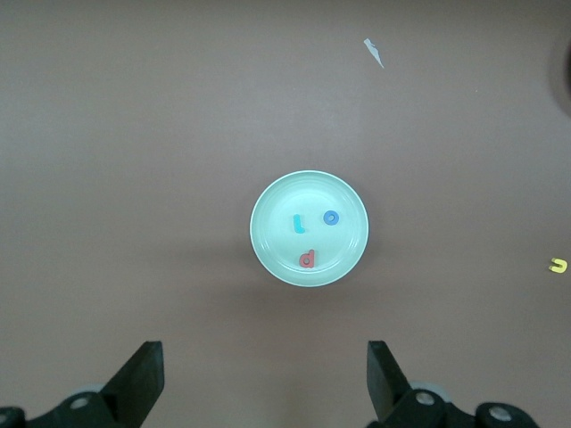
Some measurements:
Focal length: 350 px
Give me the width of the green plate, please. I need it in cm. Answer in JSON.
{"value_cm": 19.6}
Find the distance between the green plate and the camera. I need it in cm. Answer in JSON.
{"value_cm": 59.5}
